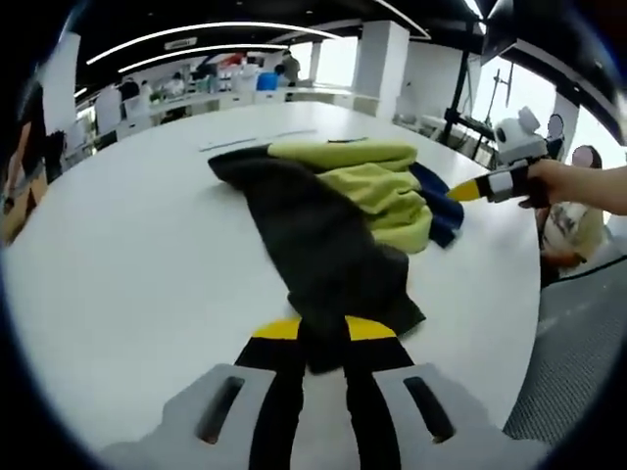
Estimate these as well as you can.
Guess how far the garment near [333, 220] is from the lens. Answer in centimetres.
17.4 centimetres
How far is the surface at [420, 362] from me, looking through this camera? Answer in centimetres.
10.7 centimetres
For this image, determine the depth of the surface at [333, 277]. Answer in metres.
0.136 metres
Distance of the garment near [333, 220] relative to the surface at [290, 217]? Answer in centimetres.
3.9 centimetres
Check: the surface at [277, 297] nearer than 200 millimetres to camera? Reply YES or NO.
YES
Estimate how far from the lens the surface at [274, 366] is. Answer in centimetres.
6.7 centimetres
